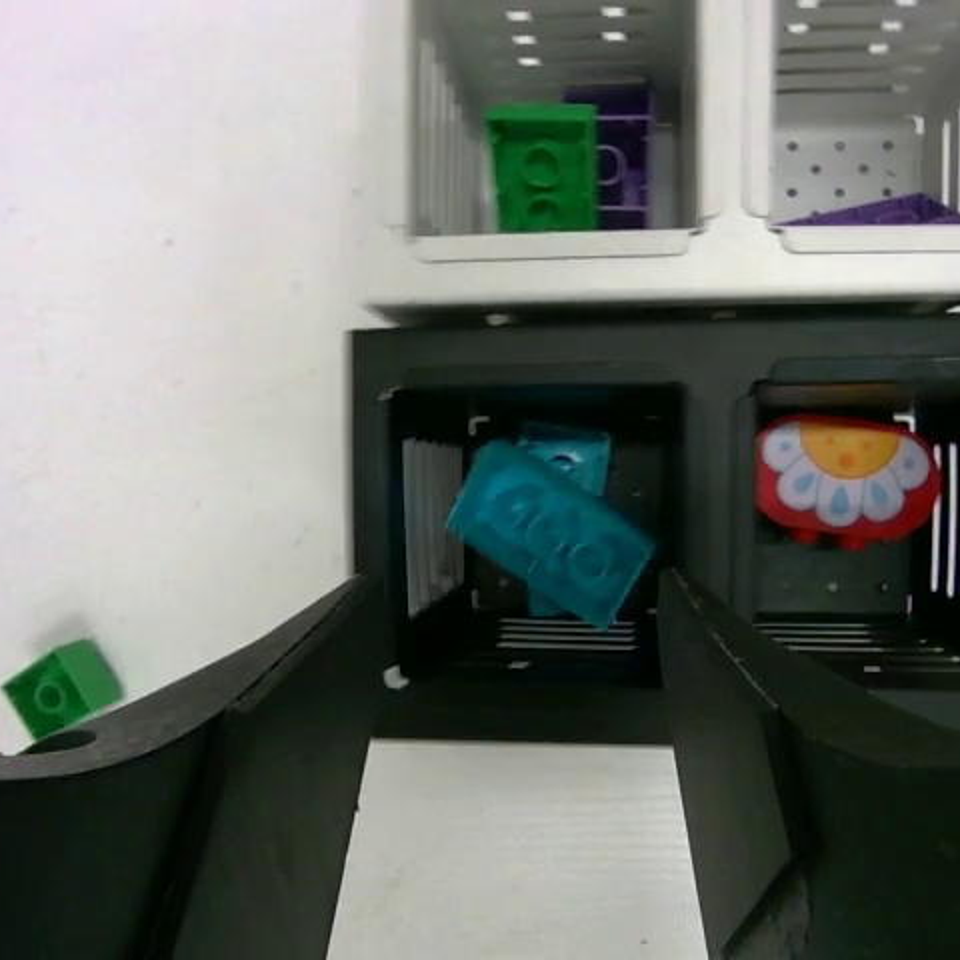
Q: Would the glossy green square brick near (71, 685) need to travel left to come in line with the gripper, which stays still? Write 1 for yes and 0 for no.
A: 0
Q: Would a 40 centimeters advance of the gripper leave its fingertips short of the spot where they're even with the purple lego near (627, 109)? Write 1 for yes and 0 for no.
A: 0
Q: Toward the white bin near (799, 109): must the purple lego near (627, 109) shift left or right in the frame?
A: Right
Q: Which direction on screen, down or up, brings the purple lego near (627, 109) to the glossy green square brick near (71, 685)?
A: Down
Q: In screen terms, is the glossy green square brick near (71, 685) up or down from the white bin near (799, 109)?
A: Down
